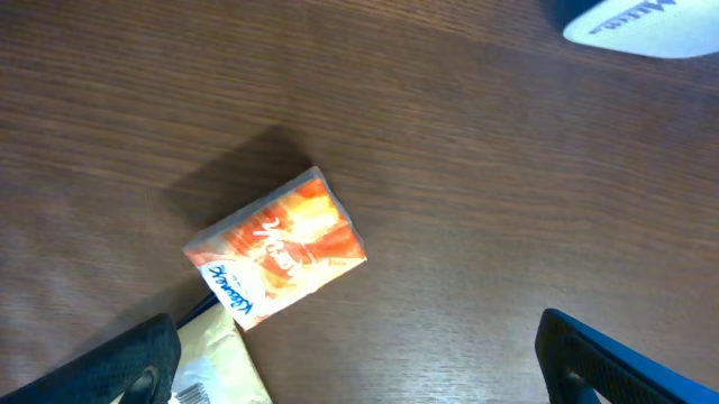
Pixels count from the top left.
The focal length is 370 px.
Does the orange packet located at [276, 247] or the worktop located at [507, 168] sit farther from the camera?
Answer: worktop
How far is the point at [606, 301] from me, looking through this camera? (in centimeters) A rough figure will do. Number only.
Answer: 24
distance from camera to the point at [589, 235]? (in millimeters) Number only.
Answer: 231
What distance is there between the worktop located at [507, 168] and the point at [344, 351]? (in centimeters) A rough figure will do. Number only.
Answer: 15
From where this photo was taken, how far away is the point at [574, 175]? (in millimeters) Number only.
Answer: 220
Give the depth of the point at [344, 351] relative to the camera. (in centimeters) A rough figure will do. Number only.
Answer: 22
